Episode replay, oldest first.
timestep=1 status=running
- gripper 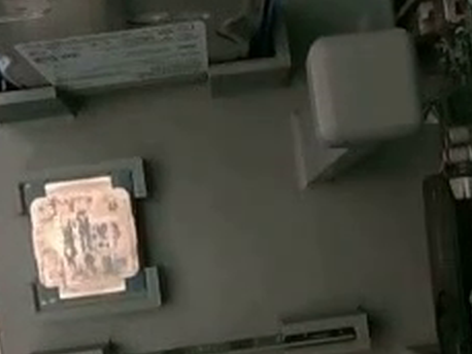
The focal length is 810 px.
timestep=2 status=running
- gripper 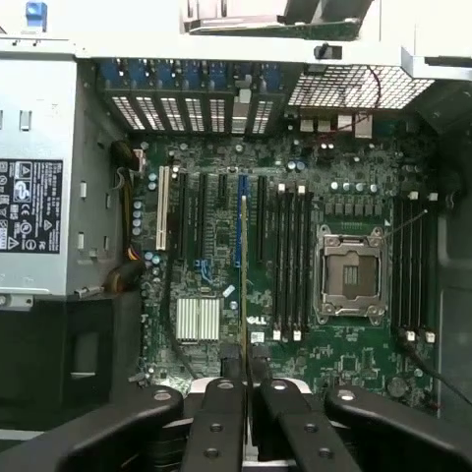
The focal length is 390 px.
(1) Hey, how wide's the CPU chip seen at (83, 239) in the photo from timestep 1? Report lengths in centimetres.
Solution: 4.5cm.
